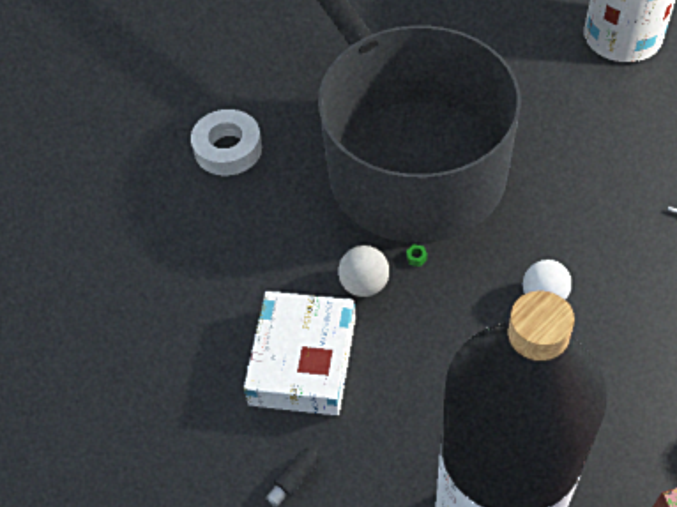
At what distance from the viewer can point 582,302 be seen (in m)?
0.835

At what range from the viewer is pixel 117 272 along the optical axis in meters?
0.879

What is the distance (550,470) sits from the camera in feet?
1.712

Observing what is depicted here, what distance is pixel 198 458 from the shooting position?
775 millimetres

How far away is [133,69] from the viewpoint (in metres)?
1.017

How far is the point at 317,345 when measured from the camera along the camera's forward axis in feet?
2.597

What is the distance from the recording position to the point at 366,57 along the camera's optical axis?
35.61 inches

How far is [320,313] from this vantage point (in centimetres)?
80.8

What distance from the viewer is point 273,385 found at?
0.773m

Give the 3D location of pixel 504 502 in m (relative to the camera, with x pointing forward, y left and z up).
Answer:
(0.561, -0.096, -0.143)
